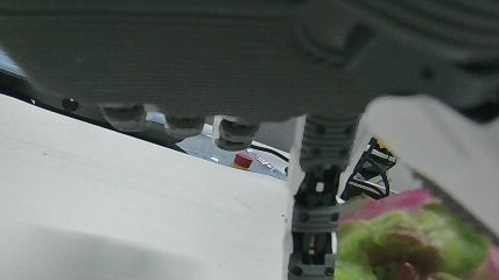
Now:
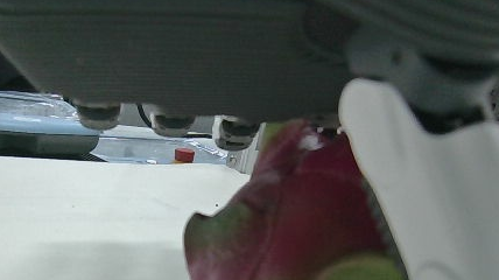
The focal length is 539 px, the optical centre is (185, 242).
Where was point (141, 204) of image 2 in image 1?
[229, 201]
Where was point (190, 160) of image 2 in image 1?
[247, 166]
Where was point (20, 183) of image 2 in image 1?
[141, 161]
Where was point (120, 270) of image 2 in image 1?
[226, 248]
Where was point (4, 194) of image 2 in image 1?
[133, 168]
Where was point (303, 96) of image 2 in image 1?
on the gripper
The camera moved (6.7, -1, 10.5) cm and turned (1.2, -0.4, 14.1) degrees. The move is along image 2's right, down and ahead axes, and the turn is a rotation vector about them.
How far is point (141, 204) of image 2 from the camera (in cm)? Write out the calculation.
In image 1: (229, 201)
Lens distortion: small
Corrected for the turn = (229, 201) rotated by (-1.2, 0.4, -14.1) degrees = (223, 202)
Disparity in x = 223 − 141 = 82 px
Pixels from centre = 223 − 185 = 38 px
Depth = (focal length × move right − pixels from centre × move ahead) ÷ disparity = (539 × 6.7 − 38 × 10.5) ÷ 82 = (3611.3 − 399) ÷ 82 = 3212.3 ÷ 82 = 39.2 cm
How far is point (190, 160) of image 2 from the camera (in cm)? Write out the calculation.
In image 1: (247, 166)
Lens distortion: small
Corrected for the turn = (247, 166) rotated by (-1.2, 0.4, -14.1) degrees = (232, 164)
Disparity in x = 232 − 190 = 42 px
Pixels from centre = 232 − 185 = 47 px
Depth = (focal length × move right − pixels from centre × move ahead) ÷ disparity = (539 × 6.7 − 47 × 10.5) ÷ 42 = (3611.3 − 493.5) ÷ 42 = 3117.8 ÷ 42 = 74.2 cm
